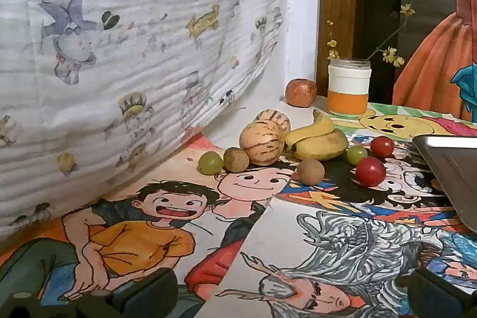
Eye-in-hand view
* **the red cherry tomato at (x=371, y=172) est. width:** 3 cm
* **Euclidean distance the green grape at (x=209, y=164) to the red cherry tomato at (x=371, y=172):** 17 cm
